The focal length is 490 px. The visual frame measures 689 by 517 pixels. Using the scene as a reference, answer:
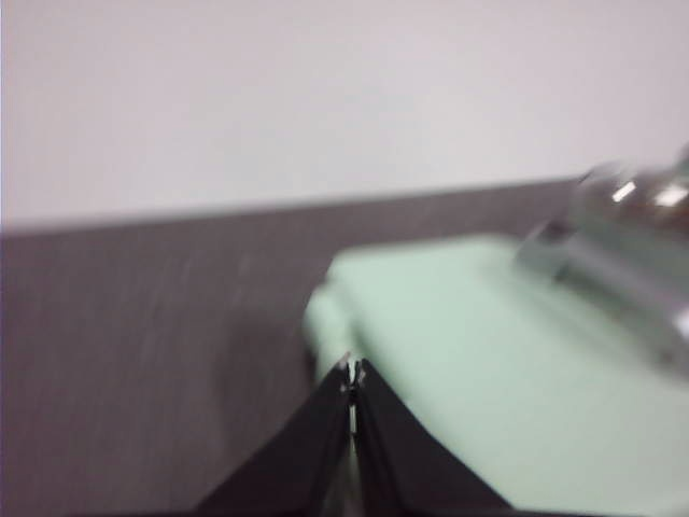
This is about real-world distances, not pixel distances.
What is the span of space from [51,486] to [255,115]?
509 mm

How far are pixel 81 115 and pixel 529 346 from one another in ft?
1.94

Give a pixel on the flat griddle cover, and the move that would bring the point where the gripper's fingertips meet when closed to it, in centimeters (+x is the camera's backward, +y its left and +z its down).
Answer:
(484, 367), offset (-13.8, -7.0, 2.9)

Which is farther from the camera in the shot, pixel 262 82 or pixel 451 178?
pixel 451 178

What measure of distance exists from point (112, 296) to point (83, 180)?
227 mm

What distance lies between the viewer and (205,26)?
1.992ft

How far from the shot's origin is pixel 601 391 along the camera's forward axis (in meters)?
0.24

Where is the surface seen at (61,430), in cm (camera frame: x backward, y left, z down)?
(-33.7, 20.0, 11.8)

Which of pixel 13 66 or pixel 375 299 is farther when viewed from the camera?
pixel 13 66

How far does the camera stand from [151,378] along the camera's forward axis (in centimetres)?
38.7

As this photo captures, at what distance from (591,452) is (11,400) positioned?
38.7cm

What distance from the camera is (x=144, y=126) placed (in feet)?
2.09

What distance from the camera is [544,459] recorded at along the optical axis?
0.21 metres

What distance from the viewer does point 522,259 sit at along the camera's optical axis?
34.8 centimetres

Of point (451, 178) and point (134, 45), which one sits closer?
point (134, 45)

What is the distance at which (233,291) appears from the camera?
1.691 ft

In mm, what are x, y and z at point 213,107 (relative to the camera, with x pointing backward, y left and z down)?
(-654, 185, -203)

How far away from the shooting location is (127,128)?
2.074ft
